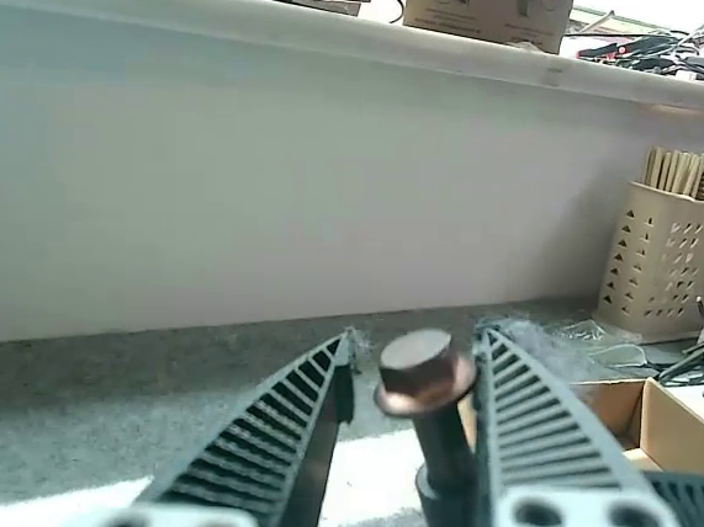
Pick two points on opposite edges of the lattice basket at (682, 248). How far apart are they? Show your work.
Actual size ≈ 15.5 cm
Edge pixels: (653, 342), (696, 200)
Size in the image = √((696 − 653)² + (342 − 200)²) = 148 px
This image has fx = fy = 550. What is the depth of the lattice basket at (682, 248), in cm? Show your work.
Distance from the camera = focal length × actual size ÷ size in the image = 550 × 15.5 ÷ 148 = 57.6 cm
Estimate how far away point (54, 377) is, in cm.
39.4
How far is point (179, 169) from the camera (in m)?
0.434
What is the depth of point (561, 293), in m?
0.674
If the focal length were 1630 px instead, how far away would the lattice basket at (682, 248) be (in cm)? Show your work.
Distance from the camera = focal length × actual size ÷ size in the image = 1630 × 15.5 ÷ 148 = 170.7 cm
